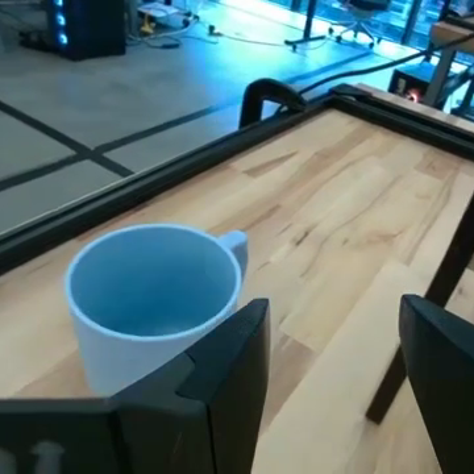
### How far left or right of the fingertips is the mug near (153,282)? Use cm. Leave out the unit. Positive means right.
-9.9

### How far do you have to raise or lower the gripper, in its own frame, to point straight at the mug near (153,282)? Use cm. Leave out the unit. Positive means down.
6.0

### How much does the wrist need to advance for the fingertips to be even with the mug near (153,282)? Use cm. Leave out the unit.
14.6

